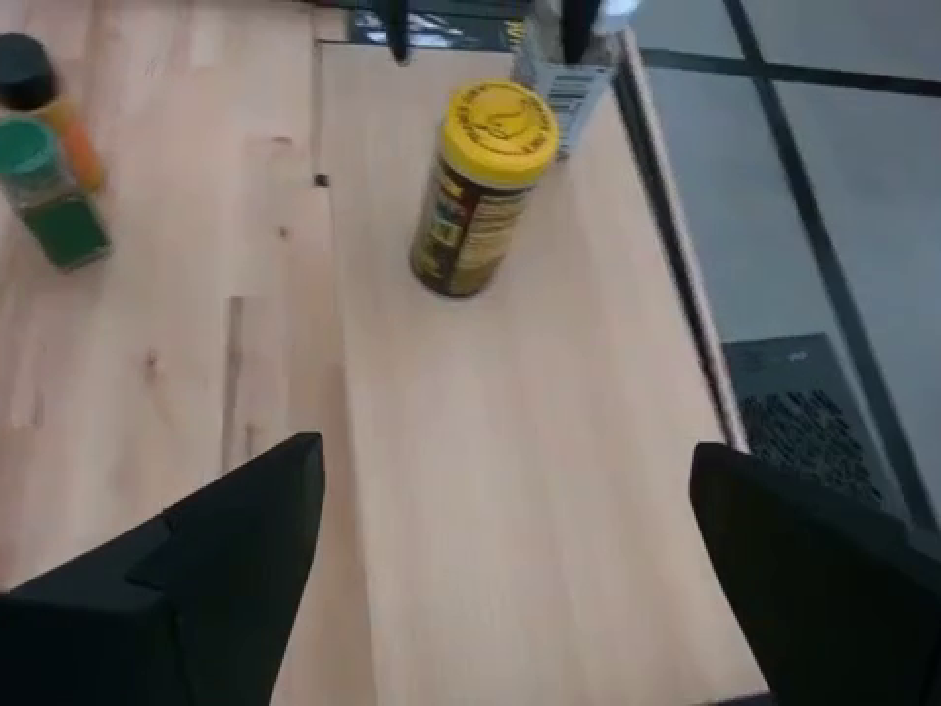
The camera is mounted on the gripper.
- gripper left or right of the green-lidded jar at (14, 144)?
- Right
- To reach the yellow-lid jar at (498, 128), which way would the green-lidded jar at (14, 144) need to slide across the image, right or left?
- Right
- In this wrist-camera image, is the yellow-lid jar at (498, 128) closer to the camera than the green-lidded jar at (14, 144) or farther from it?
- Closer
